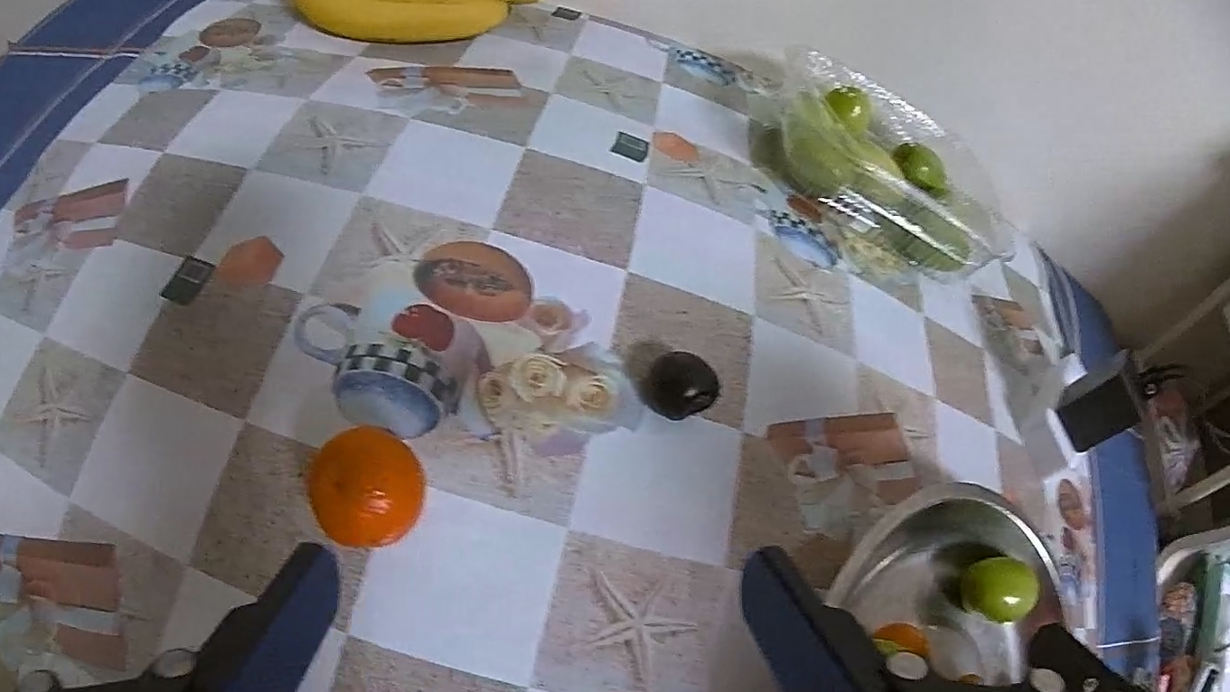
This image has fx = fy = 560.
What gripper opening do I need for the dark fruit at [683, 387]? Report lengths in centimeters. 2.9 cm, roughly.
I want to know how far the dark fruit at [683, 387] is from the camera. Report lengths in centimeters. 21.2 cm or so.
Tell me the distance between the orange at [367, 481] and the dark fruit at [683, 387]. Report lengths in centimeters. Straight line: 12.3 cm.
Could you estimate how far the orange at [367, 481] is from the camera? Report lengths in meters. 0.165 m, roughly.
